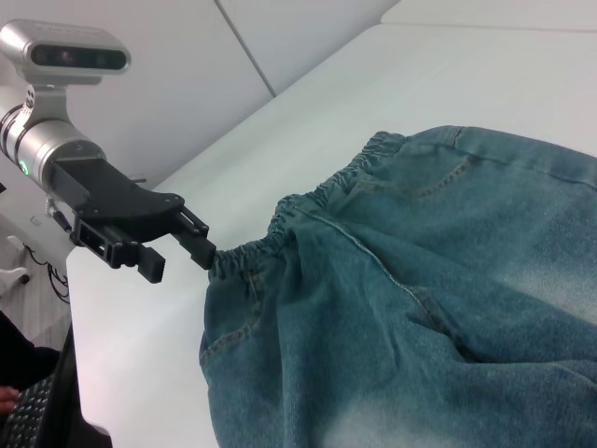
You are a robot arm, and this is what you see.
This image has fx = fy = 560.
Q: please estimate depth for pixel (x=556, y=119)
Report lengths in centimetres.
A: ~45.2 centimetres
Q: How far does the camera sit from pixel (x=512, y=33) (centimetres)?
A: ~59.9 centimetres
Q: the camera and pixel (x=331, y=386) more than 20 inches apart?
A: no
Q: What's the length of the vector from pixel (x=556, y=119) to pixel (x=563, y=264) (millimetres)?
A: ~162 millimetres
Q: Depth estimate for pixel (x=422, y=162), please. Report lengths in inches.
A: ~19.2 inches
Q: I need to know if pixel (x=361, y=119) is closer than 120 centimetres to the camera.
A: yes
